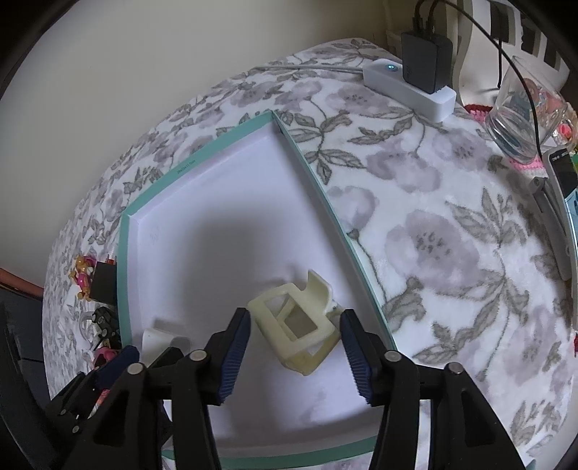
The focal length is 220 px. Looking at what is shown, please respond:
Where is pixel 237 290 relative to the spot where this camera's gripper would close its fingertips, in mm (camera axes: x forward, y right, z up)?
(44, -46, 8)

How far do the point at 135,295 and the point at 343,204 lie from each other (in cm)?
24.0

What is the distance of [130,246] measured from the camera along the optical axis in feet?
0.738

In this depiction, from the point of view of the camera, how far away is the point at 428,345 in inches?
4.80

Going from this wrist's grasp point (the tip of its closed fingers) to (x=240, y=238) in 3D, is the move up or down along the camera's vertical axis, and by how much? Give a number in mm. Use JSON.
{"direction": "up", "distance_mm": 51}

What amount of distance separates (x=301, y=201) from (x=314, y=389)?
0.478 feet

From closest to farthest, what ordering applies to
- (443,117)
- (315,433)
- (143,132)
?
1. (315,433)
2. (443,117)
3. (143,132)

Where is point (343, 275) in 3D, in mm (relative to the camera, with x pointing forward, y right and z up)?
(152, 35, -15)

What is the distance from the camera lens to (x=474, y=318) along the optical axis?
0.115 metres

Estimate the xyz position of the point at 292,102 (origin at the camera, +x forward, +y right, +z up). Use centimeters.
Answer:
(23.6, 0.0, 19.5)

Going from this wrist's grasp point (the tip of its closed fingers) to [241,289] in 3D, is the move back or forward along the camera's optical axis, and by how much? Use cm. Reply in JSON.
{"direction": "forward", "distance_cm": 4.3}

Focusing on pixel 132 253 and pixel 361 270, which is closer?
pixel 361 270

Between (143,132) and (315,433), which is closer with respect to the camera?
(315,433)

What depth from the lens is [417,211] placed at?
15.2cm

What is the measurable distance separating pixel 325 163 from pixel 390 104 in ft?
0.392

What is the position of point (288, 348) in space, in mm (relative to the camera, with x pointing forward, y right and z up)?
(111, -2, -50)

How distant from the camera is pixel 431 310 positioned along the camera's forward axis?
129mm

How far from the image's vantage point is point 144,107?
12.63 inches

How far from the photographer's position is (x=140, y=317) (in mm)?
200

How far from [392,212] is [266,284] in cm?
11.2

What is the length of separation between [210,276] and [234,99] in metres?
0.279

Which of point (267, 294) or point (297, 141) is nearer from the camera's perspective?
point (267, 294)

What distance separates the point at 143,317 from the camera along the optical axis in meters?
0.199

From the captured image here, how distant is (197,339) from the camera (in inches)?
6.72

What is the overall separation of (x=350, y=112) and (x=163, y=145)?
30.5cm

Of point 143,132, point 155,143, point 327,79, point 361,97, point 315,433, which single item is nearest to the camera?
point 315,433

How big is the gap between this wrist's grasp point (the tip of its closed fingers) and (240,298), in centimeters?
5.9
